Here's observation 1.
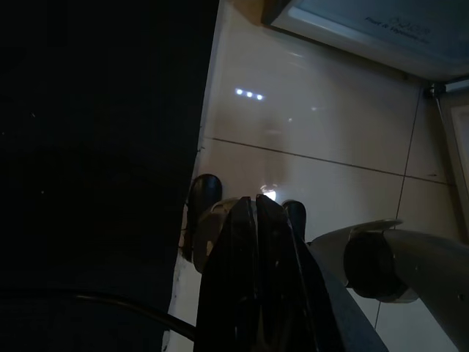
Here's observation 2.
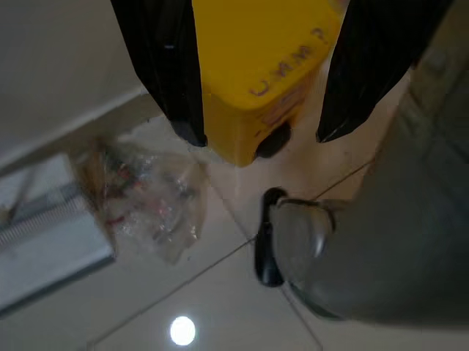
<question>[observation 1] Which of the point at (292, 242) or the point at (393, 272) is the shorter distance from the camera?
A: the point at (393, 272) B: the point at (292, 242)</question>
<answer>B</answer>
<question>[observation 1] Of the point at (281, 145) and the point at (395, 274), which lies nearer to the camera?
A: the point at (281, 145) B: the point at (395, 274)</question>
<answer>B</answer>
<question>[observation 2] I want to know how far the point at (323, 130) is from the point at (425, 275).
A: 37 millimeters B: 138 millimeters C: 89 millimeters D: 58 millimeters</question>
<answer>D</answer>
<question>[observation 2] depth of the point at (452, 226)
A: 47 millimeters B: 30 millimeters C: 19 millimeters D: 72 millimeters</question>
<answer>D</answer>
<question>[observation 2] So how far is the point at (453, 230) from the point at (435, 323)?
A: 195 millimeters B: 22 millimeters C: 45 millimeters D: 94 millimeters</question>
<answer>C</answer>
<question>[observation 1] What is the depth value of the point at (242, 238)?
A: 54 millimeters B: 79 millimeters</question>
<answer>B</answer>
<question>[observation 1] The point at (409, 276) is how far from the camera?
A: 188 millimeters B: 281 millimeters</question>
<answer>B</answer>
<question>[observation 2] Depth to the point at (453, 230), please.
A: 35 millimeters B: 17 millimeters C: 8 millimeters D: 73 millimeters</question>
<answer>D</answer>
